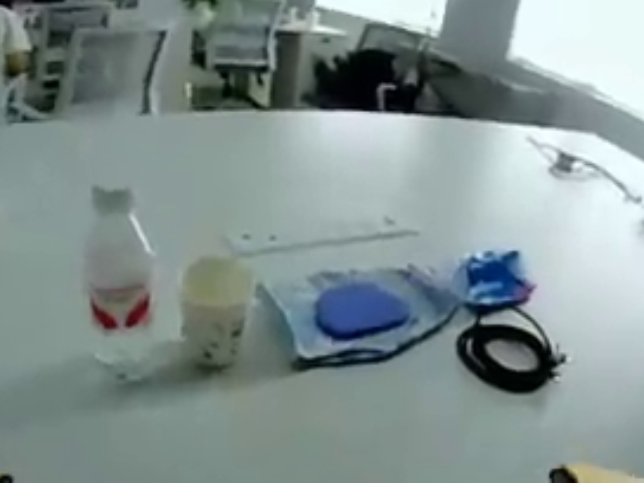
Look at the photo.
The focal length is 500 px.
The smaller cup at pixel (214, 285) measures 5 centimeters across.
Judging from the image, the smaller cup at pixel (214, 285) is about 10 centimeters long.
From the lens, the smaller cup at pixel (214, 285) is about 44 centimeters away.
